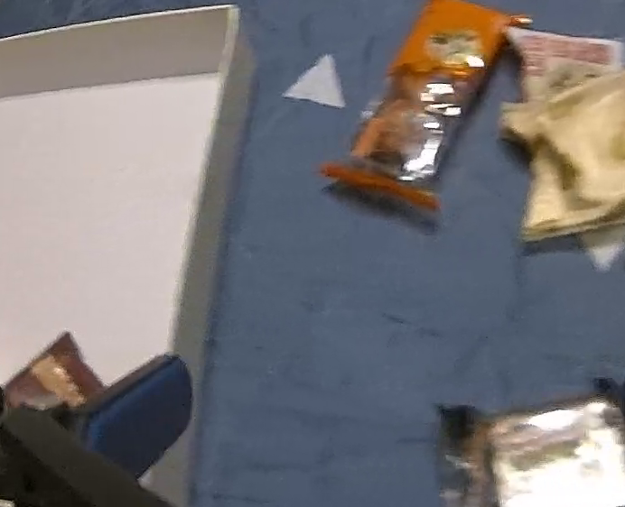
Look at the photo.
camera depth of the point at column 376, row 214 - 325 mm
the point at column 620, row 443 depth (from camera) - 213 mm
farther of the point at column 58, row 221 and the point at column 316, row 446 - the point at column 58, row 221
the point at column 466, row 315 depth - 289 mm
